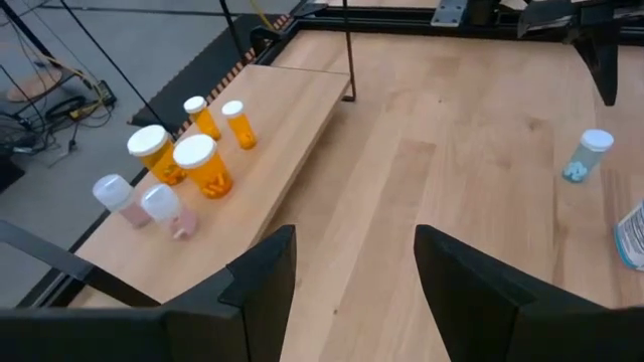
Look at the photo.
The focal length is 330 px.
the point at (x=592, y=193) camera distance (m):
0.36
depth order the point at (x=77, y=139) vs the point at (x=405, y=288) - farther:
point at (x=77, y=139)
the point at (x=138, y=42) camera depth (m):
2.87
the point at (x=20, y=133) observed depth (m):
2.14
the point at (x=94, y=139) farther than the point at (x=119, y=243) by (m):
1.69
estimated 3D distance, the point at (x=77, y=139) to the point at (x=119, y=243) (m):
2.22
